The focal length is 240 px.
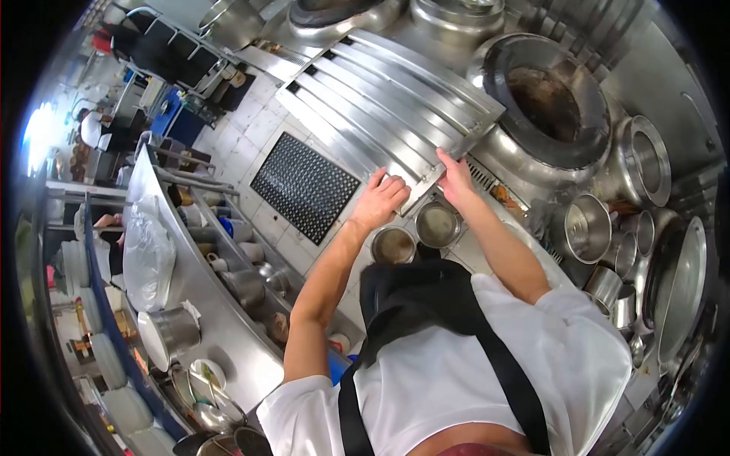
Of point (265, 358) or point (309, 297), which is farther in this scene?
point (265, 358)

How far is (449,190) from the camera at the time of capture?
0.49 metres

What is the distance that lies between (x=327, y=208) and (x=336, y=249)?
1.11 meters

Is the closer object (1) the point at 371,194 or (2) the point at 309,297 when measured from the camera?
(2) the point at 309,297

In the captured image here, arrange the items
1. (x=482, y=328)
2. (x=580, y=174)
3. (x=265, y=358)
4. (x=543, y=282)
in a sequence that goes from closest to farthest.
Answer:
(x=482, y=328) < (x=543, y=282) < (x=580, y=174) < (x=265, y=358)

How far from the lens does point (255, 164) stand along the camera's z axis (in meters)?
1.68

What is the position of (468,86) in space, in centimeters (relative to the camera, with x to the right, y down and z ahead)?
(26.0, -39.0, 54.3)

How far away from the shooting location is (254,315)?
36.95 inches

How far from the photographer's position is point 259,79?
5.757 ft

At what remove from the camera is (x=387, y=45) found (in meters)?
0.61

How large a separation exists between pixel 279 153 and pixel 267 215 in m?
0.48

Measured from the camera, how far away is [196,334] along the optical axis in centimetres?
71.0

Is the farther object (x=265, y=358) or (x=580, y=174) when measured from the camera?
(x=265, y=358)

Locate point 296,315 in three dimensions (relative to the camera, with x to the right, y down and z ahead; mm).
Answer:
(-140, 158, 376)

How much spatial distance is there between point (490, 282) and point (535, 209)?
0.38 metres

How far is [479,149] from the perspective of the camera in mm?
638

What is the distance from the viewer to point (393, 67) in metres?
0.59

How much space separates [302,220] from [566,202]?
4.877 feet

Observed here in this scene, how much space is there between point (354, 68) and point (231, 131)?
5.927 feet

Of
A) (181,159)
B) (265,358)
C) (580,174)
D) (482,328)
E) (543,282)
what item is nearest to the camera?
(482,328)

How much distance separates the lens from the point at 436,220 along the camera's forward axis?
1.33 m

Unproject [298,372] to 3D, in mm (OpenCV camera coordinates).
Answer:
(-109, 207, 271)

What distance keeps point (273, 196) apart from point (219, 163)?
2.789 ft
